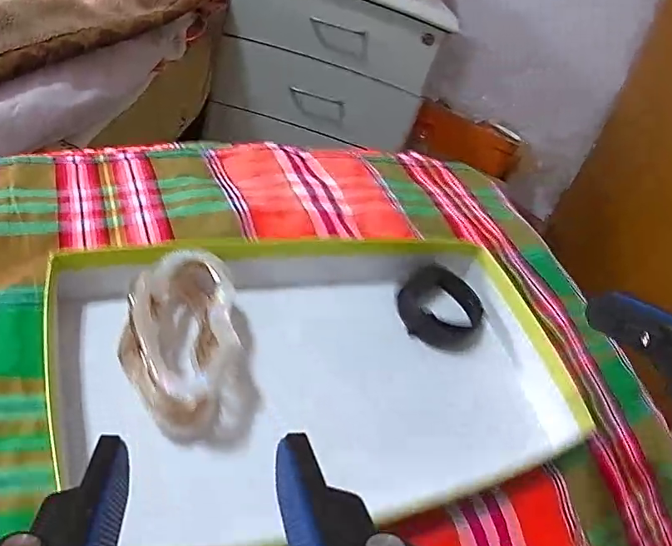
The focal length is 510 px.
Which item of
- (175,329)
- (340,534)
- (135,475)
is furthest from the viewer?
(175,329)

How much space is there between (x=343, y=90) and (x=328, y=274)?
2.291ft

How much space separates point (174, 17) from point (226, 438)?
60.3 cm

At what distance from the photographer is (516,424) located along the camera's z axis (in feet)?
0.958

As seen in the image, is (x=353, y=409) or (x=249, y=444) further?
(x=353, y=409)

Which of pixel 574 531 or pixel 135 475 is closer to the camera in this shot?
pixel 135 475

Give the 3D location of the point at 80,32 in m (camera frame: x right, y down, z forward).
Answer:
(-0.270, -0.283, 0.484)

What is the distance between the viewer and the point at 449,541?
0.729 feet

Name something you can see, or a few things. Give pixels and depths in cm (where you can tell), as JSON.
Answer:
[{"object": "black band", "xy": [441, 311]}, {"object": "clear-and-gold chain bracelet", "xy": [187, 357]}, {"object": "white tray", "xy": [374, 411], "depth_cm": 25.9}]

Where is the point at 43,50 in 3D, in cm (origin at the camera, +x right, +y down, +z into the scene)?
(-28.9, -24.5, 43.8)

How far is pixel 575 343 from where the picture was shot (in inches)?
14.71

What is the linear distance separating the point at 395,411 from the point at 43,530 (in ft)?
0.698

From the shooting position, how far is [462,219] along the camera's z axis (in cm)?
43.5

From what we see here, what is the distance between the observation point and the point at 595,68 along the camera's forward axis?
1.259 meters

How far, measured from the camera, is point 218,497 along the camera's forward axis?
19.5cm

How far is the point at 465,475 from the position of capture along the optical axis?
0.252 m

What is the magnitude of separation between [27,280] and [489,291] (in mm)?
294

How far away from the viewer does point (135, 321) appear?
196mm
